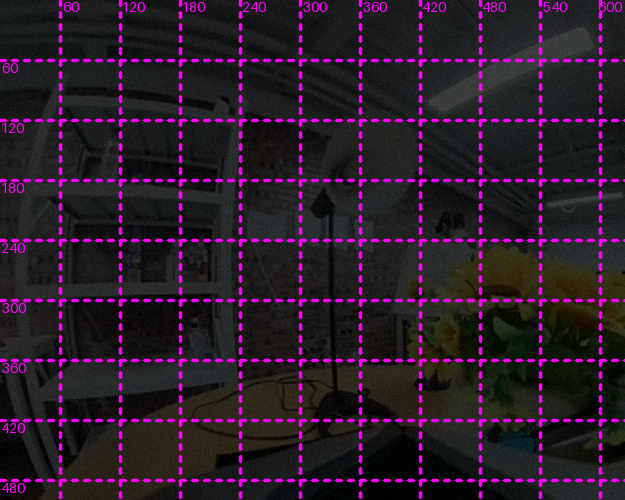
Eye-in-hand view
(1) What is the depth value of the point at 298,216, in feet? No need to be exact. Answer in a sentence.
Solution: The estimated depth of the point at 298,216 from the camera is 7 ft.
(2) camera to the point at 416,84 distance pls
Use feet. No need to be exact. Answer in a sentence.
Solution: The distance between the camera and the point at 416,84 comes out to 7 ft.
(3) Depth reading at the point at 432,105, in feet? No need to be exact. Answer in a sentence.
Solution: Along the camera's viewing axis, the point at 432,105 is 6 ft out.
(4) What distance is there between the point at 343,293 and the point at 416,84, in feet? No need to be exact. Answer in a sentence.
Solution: The real-world distance between the point at 343,293 and the point at 416,84 is approximately 7 ft.
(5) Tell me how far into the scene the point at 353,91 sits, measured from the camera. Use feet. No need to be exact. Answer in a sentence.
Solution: In camera coordinates, the point at 353,91 has a depth of 7 ft.
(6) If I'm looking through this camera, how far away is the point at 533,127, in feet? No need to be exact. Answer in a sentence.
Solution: The camera is separated from the point at 533,127 by 7 ft.
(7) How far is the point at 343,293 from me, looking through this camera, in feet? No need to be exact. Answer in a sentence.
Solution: The point at 343,293 appears at a camera distance of 7 ft.
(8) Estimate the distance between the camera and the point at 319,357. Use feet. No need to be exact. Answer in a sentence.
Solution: From the lens, the point at 319,357 is about 7 ft away.
